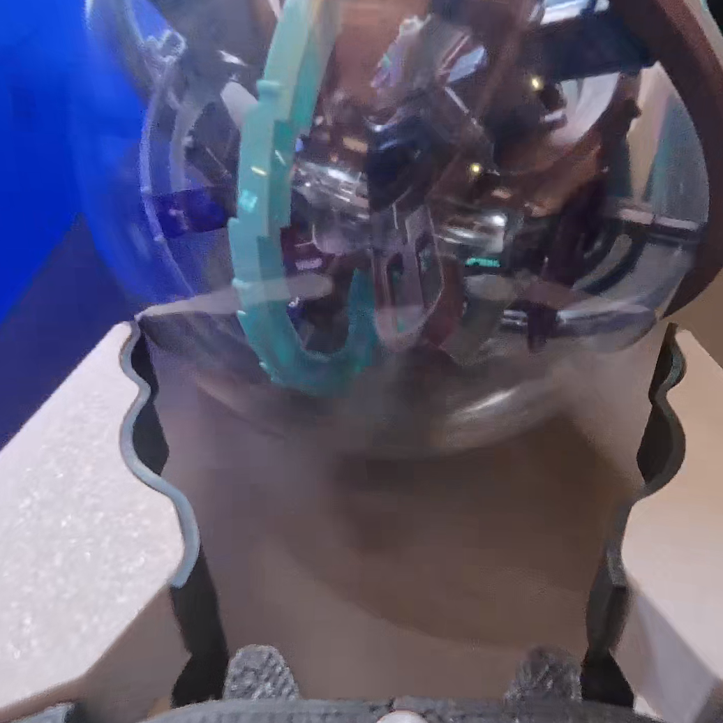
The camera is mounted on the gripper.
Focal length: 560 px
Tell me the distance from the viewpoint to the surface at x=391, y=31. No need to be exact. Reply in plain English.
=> 0.09 m.
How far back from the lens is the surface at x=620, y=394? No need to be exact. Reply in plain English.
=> Estimated at 0.23 m.
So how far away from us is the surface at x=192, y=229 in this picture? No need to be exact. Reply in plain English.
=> About 0.11 m from the camera.
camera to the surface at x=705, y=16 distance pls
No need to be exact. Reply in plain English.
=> Estimated at 0.08 m.
